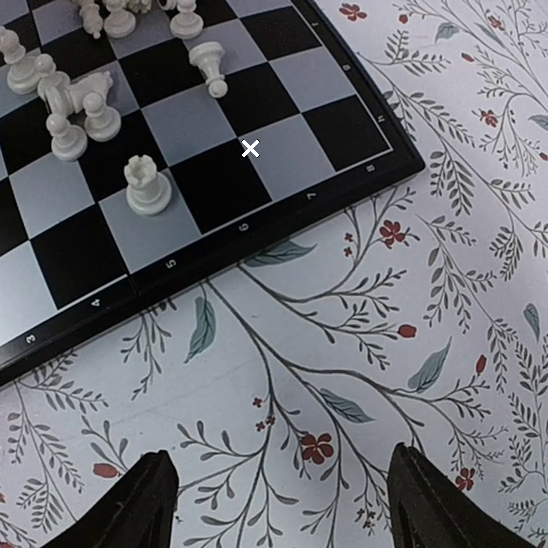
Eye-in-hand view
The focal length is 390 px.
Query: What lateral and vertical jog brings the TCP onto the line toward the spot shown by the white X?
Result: Left: 1.1 centimetres / up: 6.7 centimetres.
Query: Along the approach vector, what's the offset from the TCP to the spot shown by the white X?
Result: Approximately 10.2 centimetres.
